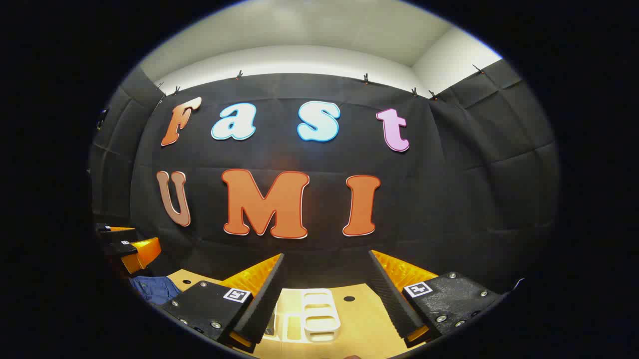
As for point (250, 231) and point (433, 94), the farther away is point (433, 94).
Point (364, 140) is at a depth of 71.0cm.
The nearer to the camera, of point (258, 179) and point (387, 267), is point (387, 267).
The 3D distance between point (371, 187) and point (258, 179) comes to 47.7cm.
